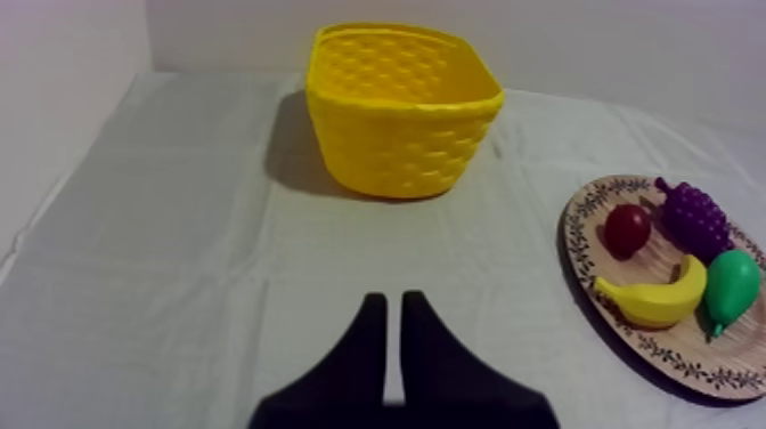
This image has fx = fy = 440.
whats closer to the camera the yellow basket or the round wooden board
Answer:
The round wooden board
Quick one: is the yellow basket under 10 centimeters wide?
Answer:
No
